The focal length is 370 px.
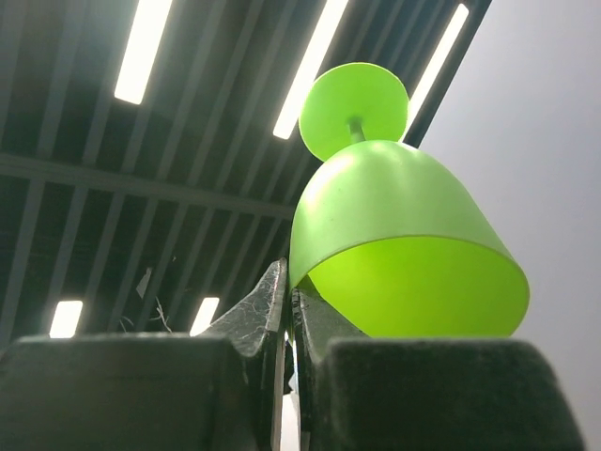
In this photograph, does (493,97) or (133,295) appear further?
(133,295)

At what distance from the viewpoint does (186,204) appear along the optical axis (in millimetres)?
1805

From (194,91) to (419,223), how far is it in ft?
5.393

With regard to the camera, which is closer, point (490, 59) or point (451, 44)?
point (490, 59)

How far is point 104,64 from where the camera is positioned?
137.4cm

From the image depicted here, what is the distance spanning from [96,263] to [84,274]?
0.101m

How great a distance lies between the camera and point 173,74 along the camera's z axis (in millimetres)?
1521

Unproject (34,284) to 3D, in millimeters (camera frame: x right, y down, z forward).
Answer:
(-1160, 251, 1627)

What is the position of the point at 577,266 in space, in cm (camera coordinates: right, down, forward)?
(41.3, 5.6, 52.9)

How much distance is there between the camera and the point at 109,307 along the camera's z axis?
75.47 inches

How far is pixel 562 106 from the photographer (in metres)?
0.562

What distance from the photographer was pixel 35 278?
161.6 cm

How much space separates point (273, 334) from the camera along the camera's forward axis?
81mm

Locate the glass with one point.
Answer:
(394, 235)

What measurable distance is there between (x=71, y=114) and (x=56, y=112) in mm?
59

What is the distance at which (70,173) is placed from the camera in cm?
142.2

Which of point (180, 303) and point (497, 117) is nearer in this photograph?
point (497, 117)

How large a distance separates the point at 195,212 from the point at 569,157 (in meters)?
1.650
